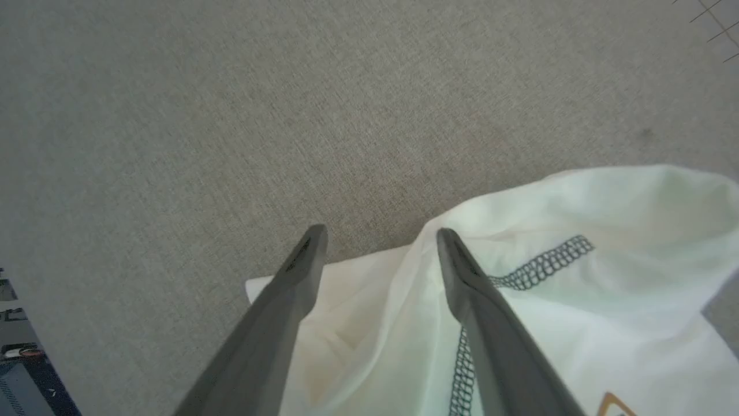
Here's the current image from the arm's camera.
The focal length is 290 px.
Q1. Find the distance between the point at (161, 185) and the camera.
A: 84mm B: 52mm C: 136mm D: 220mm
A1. C

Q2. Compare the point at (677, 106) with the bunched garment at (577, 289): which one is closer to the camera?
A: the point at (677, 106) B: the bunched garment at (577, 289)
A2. B

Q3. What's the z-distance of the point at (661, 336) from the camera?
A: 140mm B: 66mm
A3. A

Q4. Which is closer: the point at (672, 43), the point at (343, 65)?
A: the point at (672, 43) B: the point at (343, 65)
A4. B

